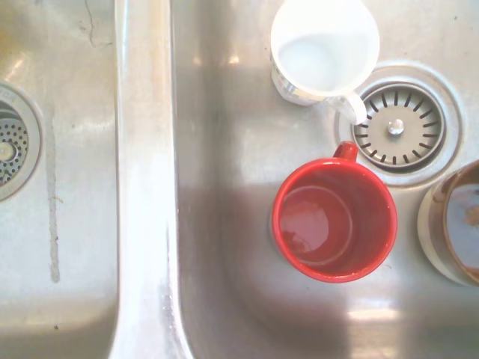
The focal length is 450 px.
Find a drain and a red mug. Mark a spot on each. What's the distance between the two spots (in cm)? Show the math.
Drain: at (397, 127), depth ≈ 43.4 cm
Red mug: at (334, 220), depth ≈ 42.2 cm
Gap across the image ≈ 10.8 cm
Depth gap = 43.4 − 42.2 = 1.2 cm
Distance = √(gap across the image² + depth gap²) = √(10.8² + 1.2²) = 10.9 cm
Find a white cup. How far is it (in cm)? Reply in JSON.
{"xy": [324, 50], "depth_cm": 41.6}
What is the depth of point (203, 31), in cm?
41.3
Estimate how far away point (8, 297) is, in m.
0.420
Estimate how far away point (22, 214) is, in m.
0.425
